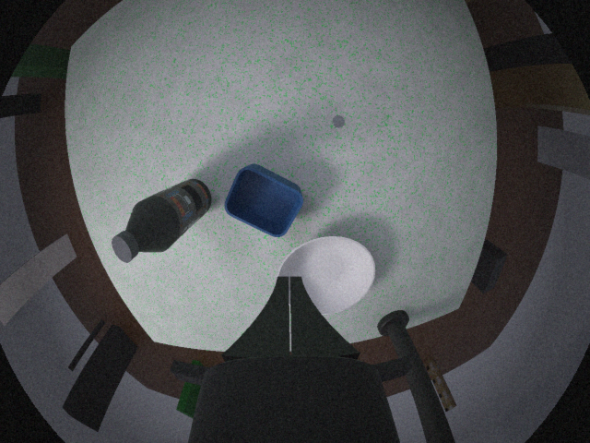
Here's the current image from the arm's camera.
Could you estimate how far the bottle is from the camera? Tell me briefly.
About 18.4 centimetres from the camera.

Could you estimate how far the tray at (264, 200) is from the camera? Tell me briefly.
About 31.4 centimetres from the camera.

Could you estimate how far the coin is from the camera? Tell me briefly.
About 27.0 centimetres from the camera.

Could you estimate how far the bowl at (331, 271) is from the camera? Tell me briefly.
About 36.8 centimetres from the camera.

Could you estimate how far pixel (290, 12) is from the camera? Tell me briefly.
About 19.5 centimetres from the camera.

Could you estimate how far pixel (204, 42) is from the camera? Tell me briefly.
About 21.0 centimetres from the camera.

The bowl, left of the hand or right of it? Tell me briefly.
Right, I think.

